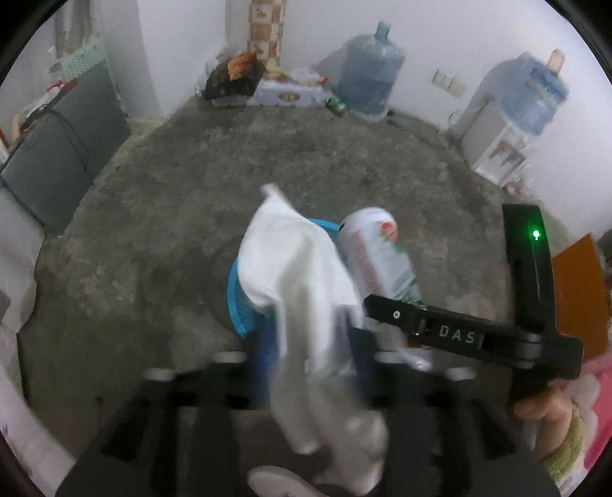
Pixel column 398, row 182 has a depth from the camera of 30.9 in.
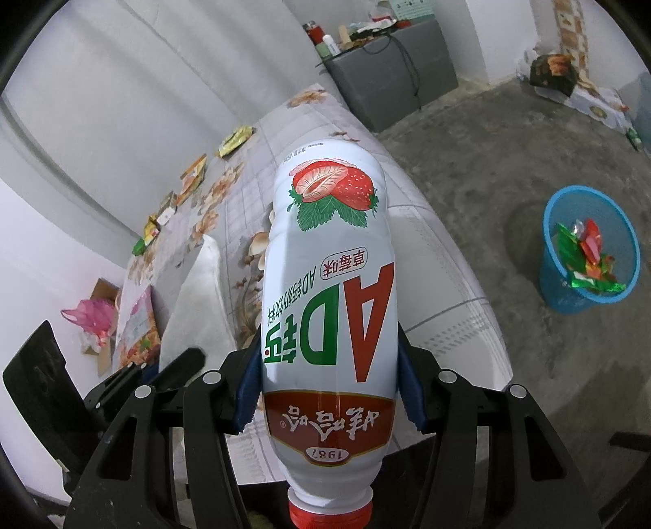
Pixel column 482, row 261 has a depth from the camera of 22.6 in.
